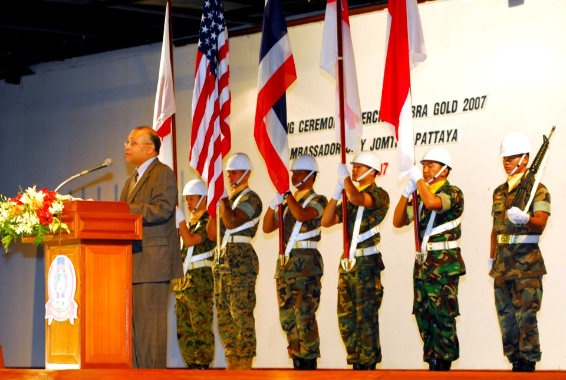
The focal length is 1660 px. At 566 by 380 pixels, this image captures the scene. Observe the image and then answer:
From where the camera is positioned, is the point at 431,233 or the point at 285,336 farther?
the point at 285,336

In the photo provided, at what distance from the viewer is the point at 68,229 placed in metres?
8.81

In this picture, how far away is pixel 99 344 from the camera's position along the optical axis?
8.83 metres

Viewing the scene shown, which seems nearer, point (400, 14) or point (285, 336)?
point (400, 14)

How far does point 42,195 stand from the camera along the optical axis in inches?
346

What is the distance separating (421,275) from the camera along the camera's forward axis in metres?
11.4

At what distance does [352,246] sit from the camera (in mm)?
12047

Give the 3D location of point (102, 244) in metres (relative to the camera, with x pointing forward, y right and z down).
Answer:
(9.02, -0.99, 0.30)

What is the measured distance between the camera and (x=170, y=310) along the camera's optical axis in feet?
55.6

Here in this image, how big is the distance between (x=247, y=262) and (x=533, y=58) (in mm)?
2819

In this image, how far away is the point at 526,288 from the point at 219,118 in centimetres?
326

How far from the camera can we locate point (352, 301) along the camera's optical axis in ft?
39.4

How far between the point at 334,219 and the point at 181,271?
2672 mm

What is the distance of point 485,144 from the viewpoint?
539 inches

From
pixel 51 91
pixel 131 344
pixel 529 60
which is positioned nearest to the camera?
pixel 131 344

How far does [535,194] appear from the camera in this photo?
36.9 ft

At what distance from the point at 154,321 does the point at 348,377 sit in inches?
142

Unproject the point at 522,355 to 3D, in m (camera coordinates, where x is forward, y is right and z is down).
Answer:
(11.10, 1.60, 1.11)

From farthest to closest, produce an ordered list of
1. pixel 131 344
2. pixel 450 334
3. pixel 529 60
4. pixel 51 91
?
1. pixel 51 91
2. pixel 529 60
3. pixel 450 334
4. pixel 131 344

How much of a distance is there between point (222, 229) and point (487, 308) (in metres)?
2.28

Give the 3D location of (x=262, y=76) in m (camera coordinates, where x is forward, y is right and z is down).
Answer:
(12.37, -0.15, -0.85)

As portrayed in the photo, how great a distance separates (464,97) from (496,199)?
91.2 inches

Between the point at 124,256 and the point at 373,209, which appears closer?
the point at 124,256
